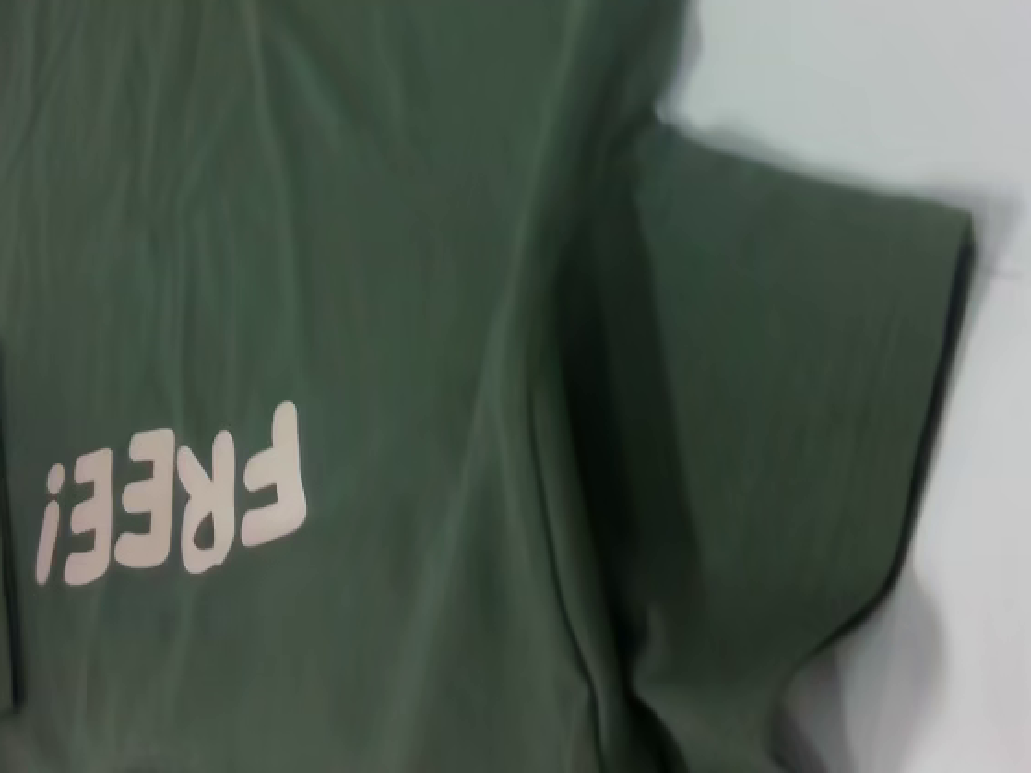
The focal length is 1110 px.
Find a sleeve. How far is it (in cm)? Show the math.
Location: (758, 344)
Endpoints: (661, 727), (796, 174)
Apparent size = √((796 − 661)² + (727 − 174)²) = 569 px
Actual size ≈ 13.9 cm
Depth = focal length × actual size ÷ apparent size = 1110 × 13.9 ÷ 569 = 27.1 cm
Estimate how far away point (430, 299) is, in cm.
35.6
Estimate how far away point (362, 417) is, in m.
0.366
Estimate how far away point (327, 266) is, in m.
0.395
